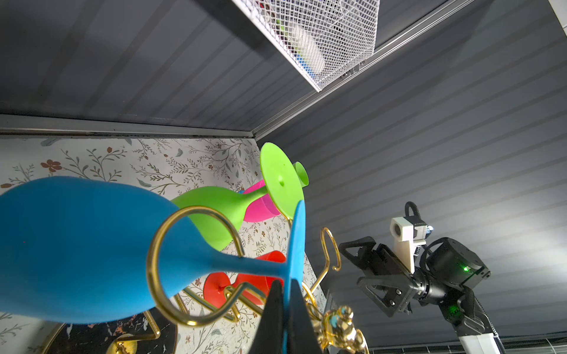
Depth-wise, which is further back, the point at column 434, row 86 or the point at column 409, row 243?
The point at column 434, row 86
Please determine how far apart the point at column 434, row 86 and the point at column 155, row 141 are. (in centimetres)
About 82.2 cm
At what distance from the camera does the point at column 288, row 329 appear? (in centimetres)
About 6.9 cm
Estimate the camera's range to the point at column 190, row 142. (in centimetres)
About 52.6 cm
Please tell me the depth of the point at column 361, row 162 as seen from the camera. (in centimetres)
About 75.8 cm
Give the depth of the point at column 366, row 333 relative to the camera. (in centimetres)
About 84.7 cm
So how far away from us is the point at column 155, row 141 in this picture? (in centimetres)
About 43.8 cm
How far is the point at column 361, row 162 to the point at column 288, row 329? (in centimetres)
About 75.6 cm
